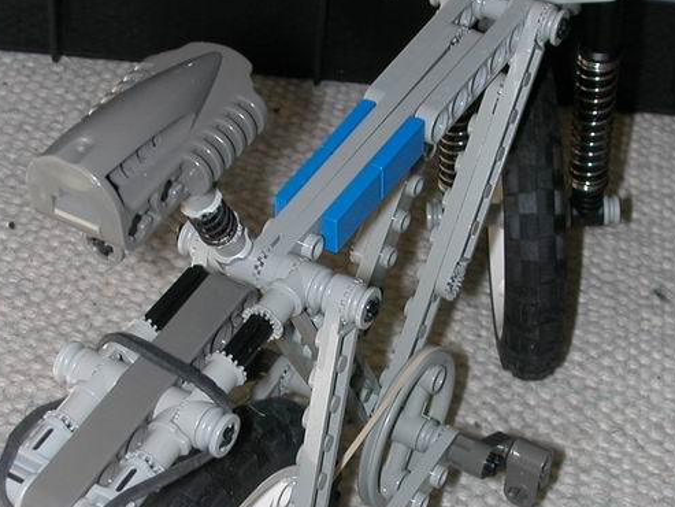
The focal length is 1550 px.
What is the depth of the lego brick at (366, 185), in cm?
28.1
